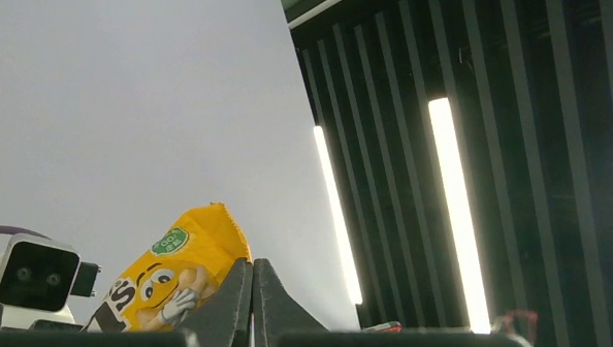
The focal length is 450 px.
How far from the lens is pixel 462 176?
3.334 m

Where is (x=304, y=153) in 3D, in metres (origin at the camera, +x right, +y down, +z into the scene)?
(-0.007, -0.045, 1.037)

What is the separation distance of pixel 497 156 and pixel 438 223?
70.8 cm

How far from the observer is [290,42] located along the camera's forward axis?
1029 millimetres

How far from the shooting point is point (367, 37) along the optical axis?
375.2cm

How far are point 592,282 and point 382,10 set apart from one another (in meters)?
2.391

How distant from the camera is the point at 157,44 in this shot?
0.836m

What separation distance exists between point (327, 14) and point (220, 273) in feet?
12.554

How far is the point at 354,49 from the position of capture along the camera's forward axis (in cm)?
383.7

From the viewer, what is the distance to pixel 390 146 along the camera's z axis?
3751mm

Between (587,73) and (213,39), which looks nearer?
(213,39)

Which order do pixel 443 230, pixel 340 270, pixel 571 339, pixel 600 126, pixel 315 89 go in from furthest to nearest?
pixel 315 89 > pixel 443 230 > pixel 571 339 > pixel 600 126 > pixel 340 270

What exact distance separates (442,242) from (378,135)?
1.001m

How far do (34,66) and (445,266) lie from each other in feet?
11.066

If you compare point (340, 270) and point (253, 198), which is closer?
point (253, 198)

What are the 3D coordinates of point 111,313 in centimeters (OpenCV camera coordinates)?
(-7.3, 5.3, 15.7)

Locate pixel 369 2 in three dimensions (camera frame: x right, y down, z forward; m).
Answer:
(0.476, -1.314, 3.586)

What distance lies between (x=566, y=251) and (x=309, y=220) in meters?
2.532

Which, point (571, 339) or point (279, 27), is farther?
point (571, 339)

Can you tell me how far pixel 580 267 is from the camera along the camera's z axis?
2884 millimetres

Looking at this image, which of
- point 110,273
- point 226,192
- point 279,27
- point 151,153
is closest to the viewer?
point 110,273

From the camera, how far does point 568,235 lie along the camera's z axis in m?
2.910

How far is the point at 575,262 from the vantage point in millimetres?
2899
